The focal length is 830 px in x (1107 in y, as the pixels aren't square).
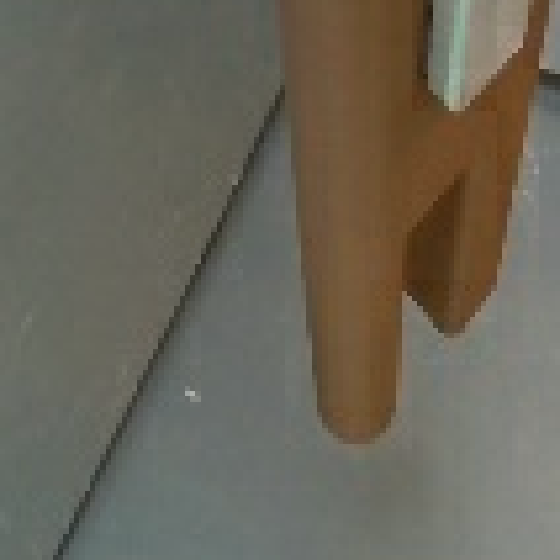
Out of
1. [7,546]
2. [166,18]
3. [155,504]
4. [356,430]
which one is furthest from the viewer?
[166,18]

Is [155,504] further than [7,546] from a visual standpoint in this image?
Yes

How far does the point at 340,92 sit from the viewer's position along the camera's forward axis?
14.2 cm

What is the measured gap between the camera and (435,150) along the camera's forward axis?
6.69 inches

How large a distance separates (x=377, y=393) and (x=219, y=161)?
0.184 metres

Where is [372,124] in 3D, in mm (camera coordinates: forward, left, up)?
(148, -17, 21)

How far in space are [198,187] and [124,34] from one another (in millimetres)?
61

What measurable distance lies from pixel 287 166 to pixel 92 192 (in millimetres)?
101

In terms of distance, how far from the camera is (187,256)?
37.9 centimetres

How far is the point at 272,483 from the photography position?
1.138 ft

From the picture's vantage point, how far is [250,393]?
364 mm

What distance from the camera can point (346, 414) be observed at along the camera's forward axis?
239mm

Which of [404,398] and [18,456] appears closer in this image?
[18,456]

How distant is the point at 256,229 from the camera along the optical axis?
397 millimetres

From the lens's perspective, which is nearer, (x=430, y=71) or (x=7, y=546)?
(x=430, y=71)

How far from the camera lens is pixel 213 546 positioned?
0.339 metres

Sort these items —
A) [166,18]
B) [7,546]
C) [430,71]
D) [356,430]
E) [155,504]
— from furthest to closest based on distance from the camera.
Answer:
[166,18]
[155,504]
[7,546]
[356,430]
[430,71]

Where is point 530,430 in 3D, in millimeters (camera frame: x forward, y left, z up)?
(343, -105, -47)

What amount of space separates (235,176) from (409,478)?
0.443 feet

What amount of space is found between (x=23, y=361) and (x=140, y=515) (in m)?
0.065

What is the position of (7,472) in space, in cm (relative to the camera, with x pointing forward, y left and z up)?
(32.6, 10.1, -5.3)

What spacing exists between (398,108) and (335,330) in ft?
0.210

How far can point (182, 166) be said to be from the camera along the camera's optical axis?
380 millimetres
